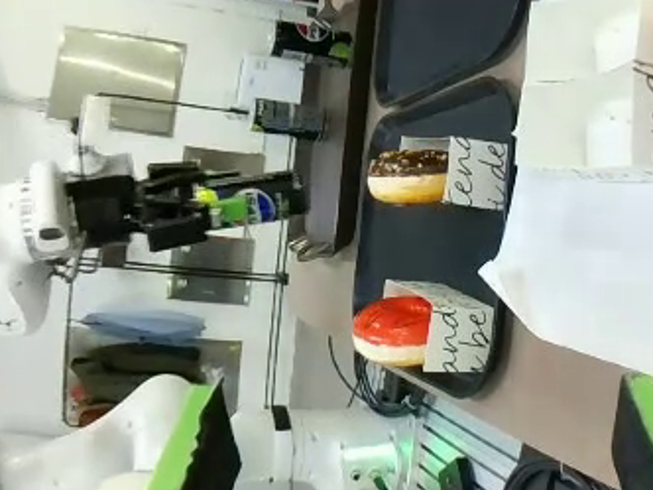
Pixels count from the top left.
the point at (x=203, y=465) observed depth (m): 0.11
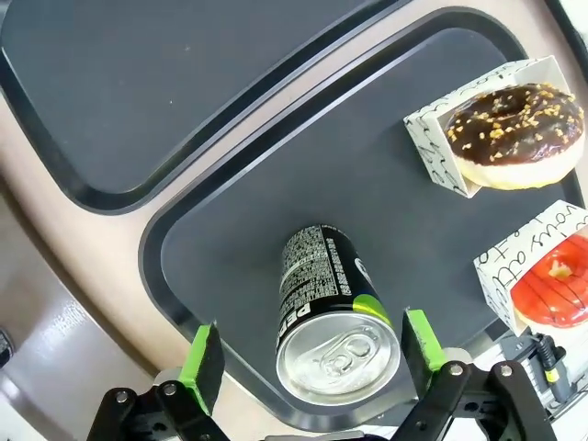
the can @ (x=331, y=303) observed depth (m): 0.13
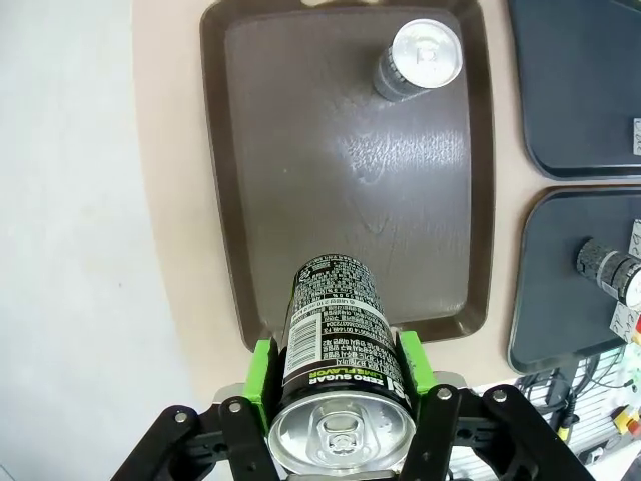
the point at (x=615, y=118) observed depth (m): 0.35
